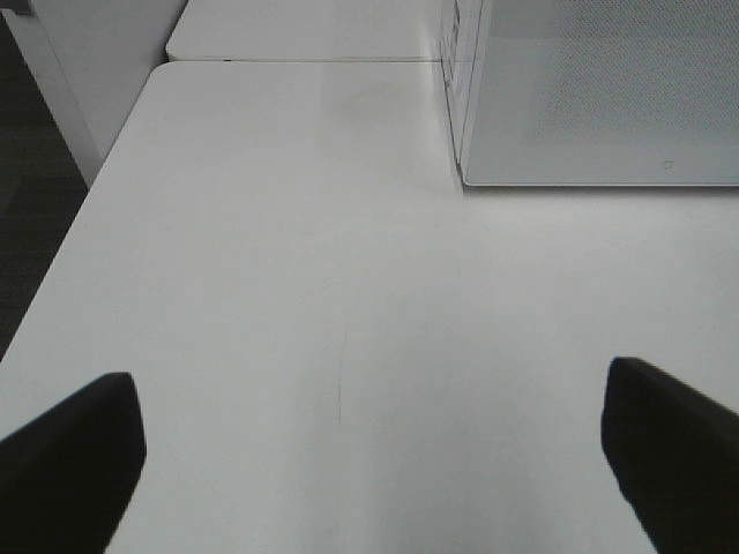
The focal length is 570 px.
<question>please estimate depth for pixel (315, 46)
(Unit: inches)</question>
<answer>The scene depth at pixel (315, 46) is 29.2 in.</answer>
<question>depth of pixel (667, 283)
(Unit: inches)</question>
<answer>The z-distance from the camera to pixel (667, 283) is 18.6 in.</answer>
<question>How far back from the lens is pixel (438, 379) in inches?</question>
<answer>Seen from the camera, pixel (438, 379) lies at a depth of 16.2 in.</answer>
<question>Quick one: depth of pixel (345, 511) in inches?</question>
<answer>The distance from the camera to pixel (345, 511) is 13.7 in.</answer>
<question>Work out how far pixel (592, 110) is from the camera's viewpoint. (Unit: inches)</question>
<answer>From the viewpoint of this photo, pixel (592, 110) is 18.6 in away.</answer>
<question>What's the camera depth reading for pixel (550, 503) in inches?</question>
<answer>The distance between the lens and pixel (550, 503) is 13.9 in.</answer>
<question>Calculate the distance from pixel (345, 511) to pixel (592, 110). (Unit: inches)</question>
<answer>Pixel (345, 511) and pixel (592, 110) sit about 14.2 in from each other.</answer>
